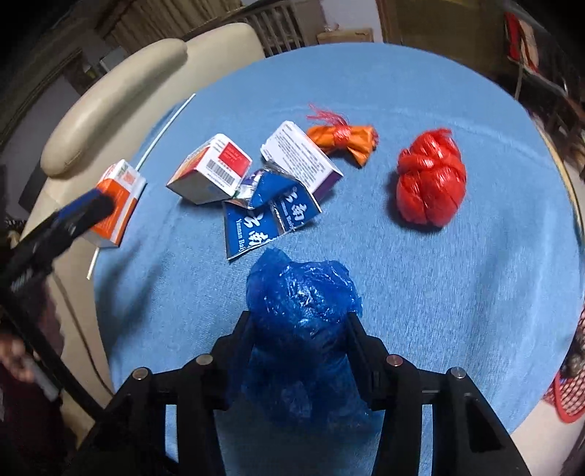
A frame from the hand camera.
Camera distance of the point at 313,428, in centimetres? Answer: 10.4
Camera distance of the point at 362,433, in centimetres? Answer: 9.5
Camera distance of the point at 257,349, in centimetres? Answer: 10.3
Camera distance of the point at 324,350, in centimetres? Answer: 9.6
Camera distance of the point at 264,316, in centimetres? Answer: 10.0
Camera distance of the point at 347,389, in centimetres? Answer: 9.7
